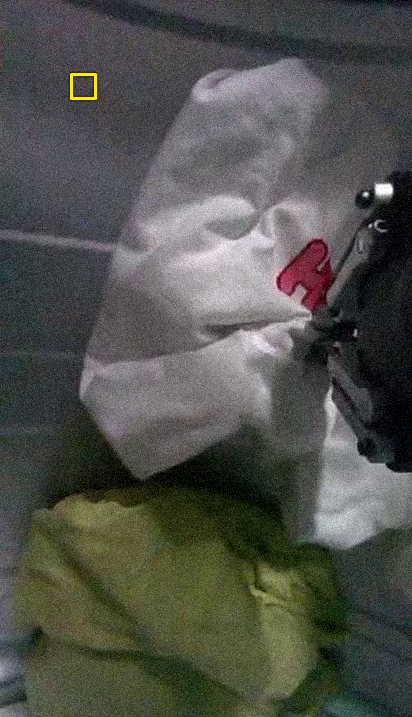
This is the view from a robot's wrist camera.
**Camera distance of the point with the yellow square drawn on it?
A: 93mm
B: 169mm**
B: 169mm

